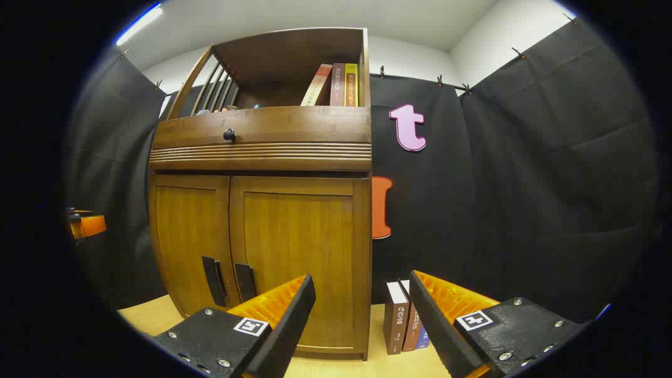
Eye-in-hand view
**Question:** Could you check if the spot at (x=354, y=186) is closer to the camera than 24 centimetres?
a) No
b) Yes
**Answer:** a

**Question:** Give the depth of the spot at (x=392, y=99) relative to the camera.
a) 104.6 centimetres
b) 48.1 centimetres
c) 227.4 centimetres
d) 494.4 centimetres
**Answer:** a

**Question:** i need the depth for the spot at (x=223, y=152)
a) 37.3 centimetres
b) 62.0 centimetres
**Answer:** a

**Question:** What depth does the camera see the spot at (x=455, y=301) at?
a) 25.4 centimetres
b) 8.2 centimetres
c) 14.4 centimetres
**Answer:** b

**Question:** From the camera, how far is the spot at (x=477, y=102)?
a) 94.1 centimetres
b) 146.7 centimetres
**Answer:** a

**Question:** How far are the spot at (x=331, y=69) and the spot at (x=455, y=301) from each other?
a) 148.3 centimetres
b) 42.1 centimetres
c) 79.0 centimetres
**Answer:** c

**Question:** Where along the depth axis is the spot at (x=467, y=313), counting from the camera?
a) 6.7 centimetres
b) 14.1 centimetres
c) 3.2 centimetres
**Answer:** a

